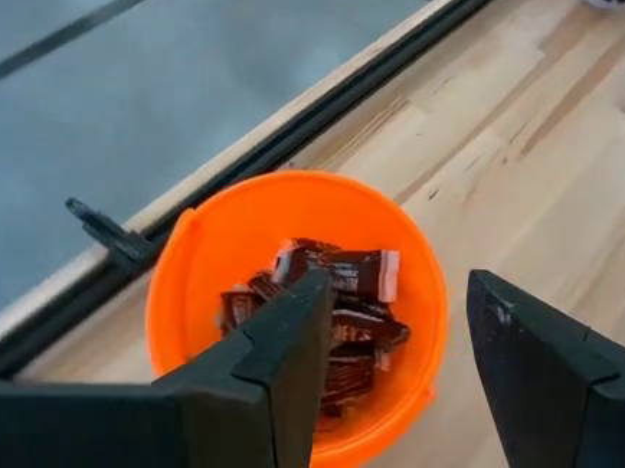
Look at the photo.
### Looking at this frame, how far are the fingertips from the orange cup?
around 7.0 inches

